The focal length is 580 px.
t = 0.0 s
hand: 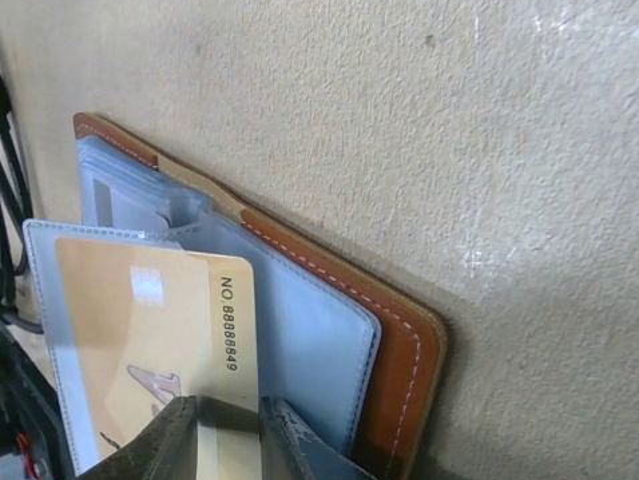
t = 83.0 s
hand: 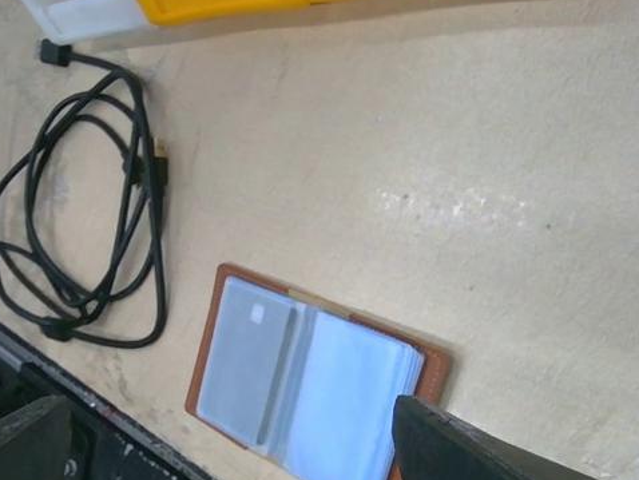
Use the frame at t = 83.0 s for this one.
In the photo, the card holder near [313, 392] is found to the right of the gripper.
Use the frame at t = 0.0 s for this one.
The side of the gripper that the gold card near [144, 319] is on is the left.
